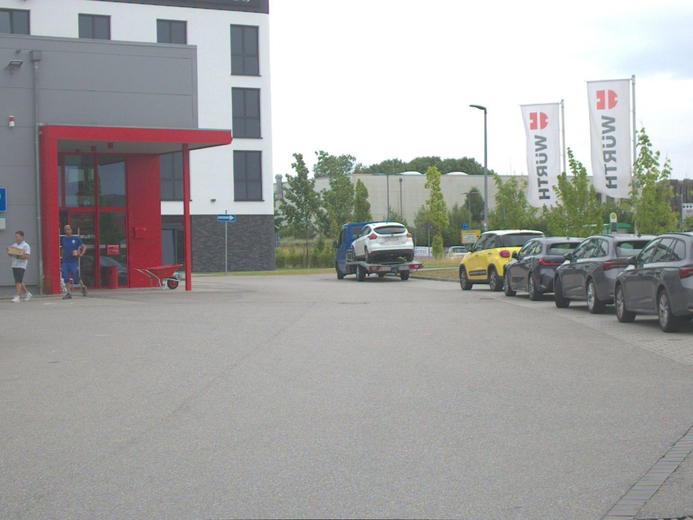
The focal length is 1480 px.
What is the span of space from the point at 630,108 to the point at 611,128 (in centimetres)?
89

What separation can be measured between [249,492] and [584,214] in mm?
44270

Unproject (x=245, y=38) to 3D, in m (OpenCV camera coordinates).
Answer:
(-5.13, -11.19, 75.42)

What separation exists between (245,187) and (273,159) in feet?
7.18

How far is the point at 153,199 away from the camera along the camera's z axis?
44.5 meters

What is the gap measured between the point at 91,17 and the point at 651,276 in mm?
51888

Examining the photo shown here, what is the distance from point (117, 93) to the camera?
1559 inches

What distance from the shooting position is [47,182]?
38.5 meters

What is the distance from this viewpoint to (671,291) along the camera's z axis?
22.3 metres

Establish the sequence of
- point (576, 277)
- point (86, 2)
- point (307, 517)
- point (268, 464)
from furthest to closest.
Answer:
point (86, 2), point (576, 277), point (268, 464), point (307, 517)

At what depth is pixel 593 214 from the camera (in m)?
52.1

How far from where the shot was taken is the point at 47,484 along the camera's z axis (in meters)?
9.04

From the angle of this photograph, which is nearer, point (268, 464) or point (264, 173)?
point (268, 464)

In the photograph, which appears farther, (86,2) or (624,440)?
(86,2)

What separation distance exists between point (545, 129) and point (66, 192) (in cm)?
2356

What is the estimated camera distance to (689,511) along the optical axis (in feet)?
26.5

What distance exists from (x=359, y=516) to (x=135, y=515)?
1221 millimetres

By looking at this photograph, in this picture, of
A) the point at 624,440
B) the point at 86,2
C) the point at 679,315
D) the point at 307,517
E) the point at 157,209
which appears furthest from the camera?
the point at 86,2

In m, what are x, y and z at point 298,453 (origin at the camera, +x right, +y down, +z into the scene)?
(-0.33, 1.34, 10.31)

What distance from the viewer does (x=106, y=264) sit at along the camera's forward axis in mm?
43674

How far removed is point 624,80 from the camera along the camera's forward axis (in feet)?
162

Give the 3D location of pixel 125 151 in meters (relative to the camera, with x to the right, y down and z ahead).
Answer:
(-6.55, -3.21, 43.86)

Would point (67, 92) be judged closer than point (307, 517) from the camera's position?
No
